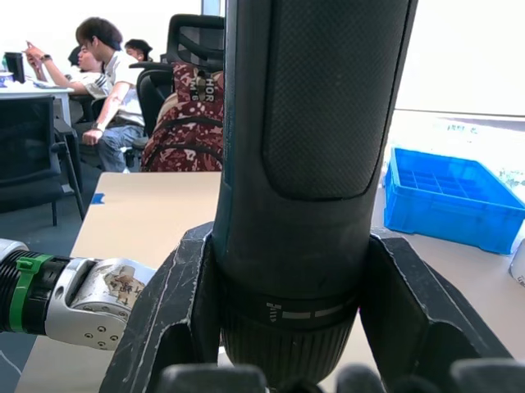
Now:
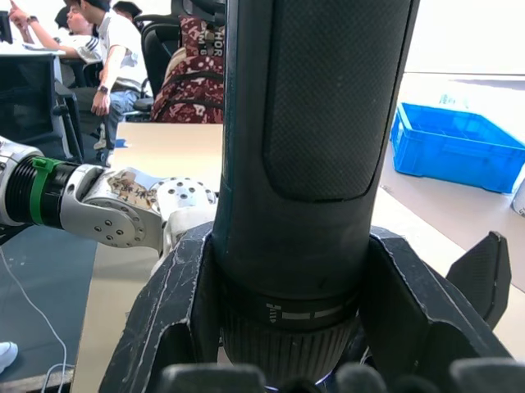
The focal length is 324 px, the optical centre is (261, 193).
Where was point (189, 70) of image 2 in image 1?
[180, 116]
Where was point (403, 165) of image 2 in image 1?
[392, 222]
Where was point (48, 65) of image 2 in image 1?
[48, 105]
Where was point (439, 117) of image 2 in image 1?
[435, 163]
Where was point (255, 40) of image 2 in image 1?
on the gripper
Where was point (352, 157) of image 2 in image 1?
on the gripper
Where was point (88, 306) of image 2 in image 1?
out of view
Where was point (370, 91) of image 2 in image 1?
on the gripper
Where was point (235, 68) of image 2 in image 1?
on the gripper
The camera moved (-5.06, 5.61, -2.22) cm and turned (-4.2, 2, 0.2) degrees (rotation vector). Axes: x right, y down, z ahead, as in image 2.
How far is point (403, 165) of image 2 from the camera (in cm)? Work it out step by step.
In image 1: (392, 222)
Lens distortion: small
With the camera's turn undone = (392, 222) rotated by (4.2, -2, -0.2) degrees = (379, 198)
Shift in y = 198 - 165 = 33 px
Pixels from centre = 198 - 193 = 5 px
Depth = (focal length * move down - pixels from centre * move ahead) / shift = (324 * 5.61 - 5 * (-2.22)) / 33 = (1817.64 - (-11.1)) / 33 = 1828.74 / 33 = 55.4 cm
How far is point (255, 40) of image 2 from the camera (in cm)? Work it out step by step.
In image 1: it moves with the camera, so can't triangulate
Estimated depth ~ 5.5 cm
